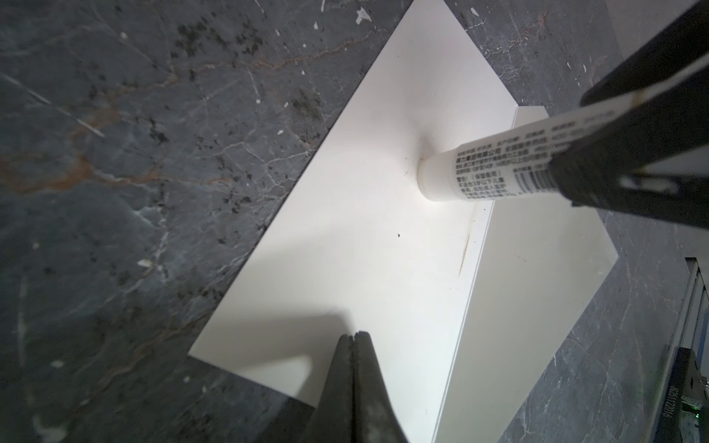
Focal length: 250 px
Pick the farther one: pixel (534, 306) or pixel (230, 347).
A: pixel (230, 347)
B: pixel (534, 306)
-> B
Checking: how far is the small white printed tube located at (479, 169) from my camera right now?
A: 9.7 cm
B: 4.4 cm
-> A
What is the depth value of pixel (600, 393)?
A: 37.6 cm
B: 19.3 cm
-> B
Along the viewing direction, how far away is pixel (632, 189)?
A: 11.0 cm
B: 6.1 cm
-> B
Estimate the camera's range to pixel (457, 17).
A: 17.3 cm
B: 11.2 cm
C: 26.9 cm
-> A
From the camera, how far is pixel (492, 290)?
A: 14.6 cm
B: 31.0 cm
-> A
